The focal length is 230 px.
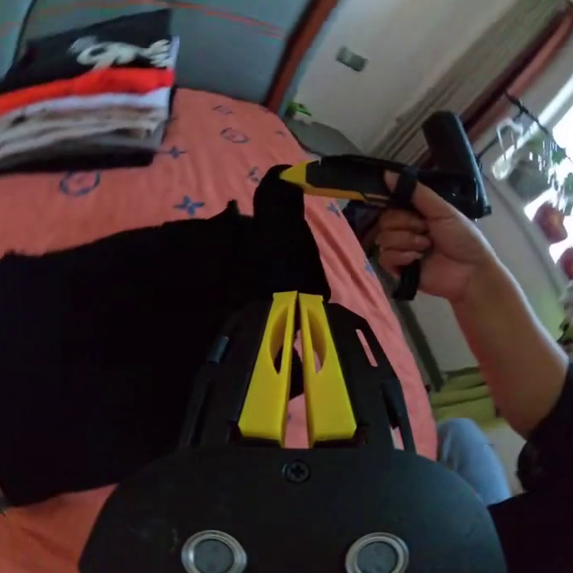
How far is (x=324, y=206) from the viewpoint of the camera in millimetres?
484

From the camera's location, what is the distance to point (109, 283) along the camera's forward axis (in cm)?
20.3

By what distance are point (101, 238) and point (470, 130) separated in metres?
1.429

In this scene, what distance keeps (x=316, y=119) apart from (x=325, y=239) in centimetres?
95.5

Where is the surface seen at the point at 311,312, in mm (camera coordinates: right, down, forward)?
(12, 12, 108)

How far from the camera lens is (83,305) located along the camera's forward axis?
18.1 centimetres

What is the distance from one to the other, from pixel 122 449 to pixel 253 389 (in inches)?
7.24

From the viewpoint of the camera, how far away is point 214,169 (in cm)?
38.8

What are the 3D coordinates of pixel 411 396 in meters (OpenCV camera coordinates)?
(0.213, 0.186, 0.335)

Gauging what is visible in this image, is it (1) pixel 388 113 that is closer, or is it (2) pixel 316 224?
(2) pixel 316 224

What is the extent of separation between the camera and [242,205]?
0.372 metres

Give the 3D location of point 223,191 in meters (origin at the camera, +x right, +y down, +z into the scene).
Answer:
(-0.107, -0.162, 0.368)

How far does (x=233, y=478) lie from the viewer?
43 mm

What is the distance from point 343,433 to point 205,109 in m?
0.717

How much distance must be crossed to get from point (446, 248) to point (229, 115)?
2.125 ft

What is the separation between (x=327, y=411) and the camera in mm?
65

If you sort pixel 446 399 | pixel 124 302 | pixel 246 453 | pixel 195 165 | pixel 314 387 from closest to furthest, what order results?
pixel 246 453 < pixel 314 387 < pixel 124 302 < pixel 195 165 < pixel 446 399

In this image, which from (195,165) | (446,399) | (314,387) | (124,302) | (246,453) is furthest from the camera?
(446,399)

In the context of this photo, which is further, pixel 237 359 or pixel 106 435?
pixel 106 435

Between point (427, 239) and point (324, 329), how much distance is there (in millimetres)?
123

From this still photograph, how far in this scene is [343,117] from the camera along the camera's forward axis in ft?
3.379

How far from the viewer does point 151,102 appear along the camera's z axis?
240mm

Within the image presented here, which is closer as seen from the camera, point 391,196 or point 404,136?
point 391,196
